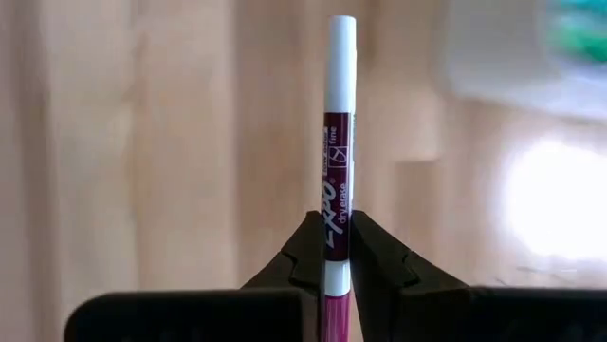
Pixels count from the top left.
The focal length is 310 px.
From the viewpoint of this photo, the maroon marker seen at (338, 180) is 9.1 centimeters away.
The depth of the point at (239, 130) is 16.8 centimeters.
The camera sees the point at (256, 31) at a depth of 16.7 centimeters.
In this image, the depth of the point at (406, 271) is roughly 6.5 centimeters.
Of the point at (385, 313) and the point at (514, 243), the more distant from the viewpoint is the point at (514, 243).
